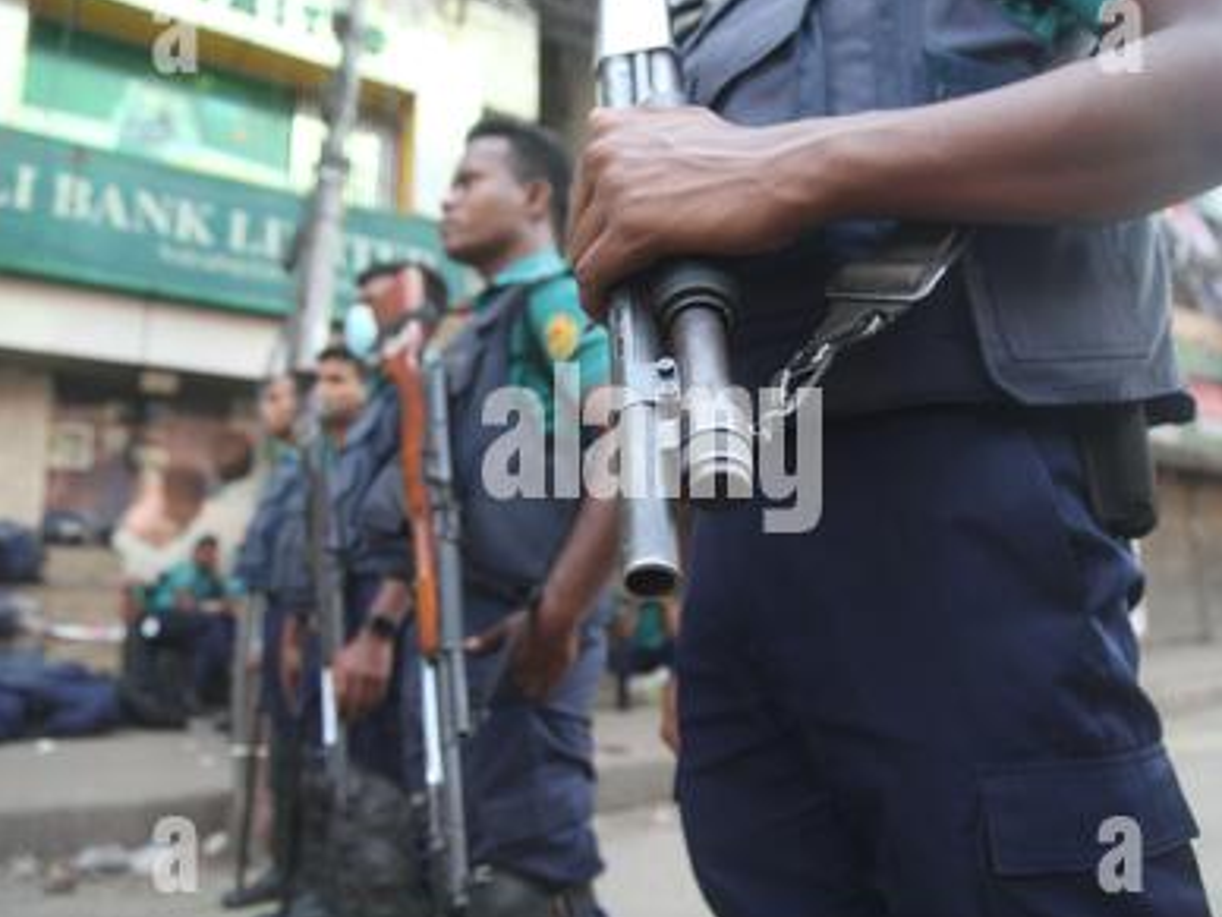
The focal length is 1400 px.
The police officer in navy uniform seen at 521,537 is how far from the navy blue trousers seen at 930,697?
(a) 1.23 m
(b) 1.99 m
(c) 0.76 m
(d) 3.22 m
(a) 1.23 m
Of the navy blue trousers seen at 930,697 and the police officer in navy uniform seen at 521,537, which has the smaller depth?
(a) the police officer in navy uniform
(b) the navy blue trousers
(b) the navy blue trousers
